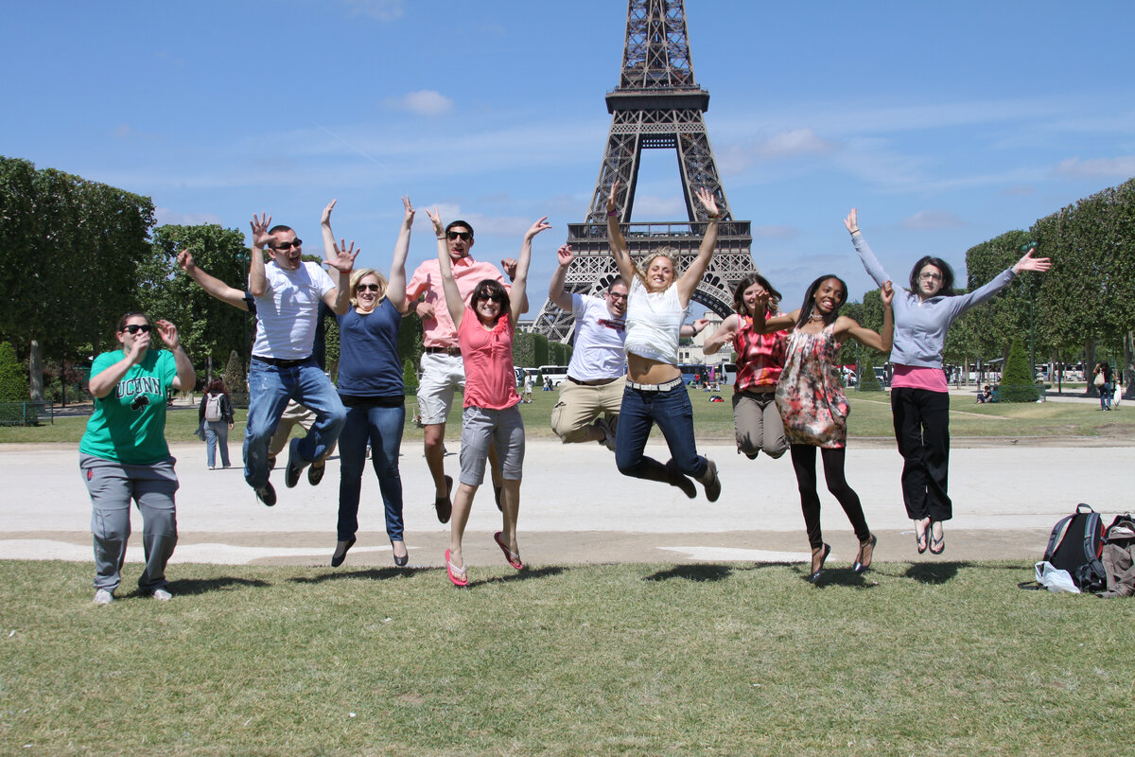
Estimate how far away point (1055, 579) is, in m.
5.992
